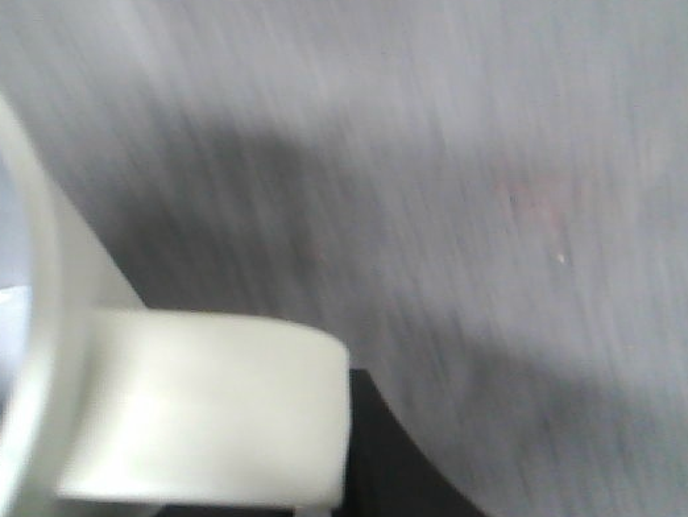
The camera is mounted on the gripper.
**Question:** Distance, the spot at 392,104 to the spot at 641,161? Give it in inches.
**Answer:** roughly 3.5 in

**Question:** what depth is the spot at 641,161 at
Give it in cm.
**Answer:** roughly 23.1 cm

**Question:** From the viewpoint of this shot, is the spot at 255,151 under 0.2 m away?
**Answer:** no

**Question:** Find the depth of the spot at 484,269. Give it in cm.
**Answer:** roughly 21.5 cm

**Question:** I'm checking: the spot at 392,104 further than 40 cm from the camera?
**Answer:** no

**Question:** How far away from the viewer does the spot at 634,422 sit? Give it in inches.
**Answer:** roughly 7.5 in

